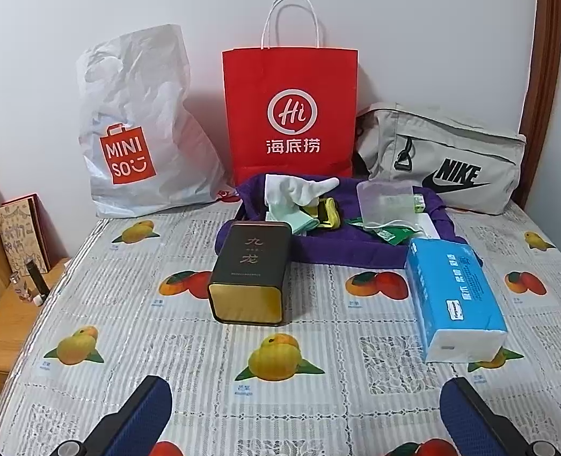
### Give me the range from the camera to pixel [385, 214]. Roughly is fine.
approx. 48 centimetres

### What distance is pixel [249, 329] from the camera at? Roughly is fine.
approx. 36 centimetres

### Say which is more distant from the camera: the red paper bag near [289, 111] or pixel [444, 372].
the red paper bag near [289, 111]

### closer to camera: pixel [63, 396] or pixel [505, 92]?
pixel [63, 396]

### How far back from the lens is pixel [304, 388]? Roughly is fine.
approx. 29 centimetres

